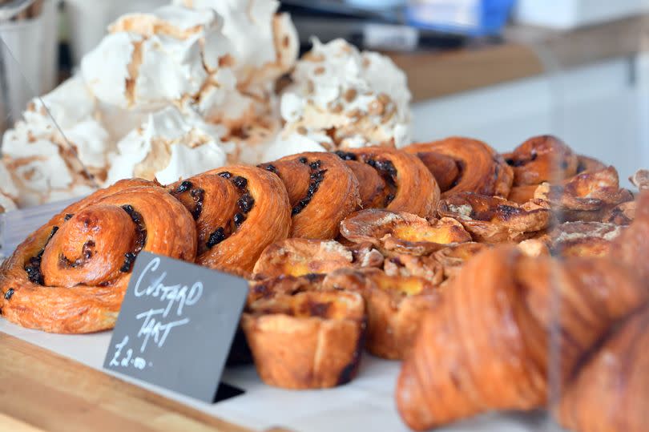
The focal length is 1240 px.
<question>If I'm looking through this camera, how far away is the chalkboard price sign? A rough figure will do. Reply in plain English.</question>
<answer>Estimated at 0.63 m.</answer>
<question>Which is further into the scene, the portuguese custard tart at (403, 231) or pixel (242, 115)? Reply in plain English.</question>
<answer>Pixel (242, 115), by depth.</answer>
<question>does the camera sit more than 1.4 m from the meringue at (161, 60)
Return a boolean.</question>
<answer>False</answer>
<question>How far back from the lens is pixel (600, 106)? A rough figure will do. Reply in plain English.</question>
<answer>Approximately 0.55 m.</answer>
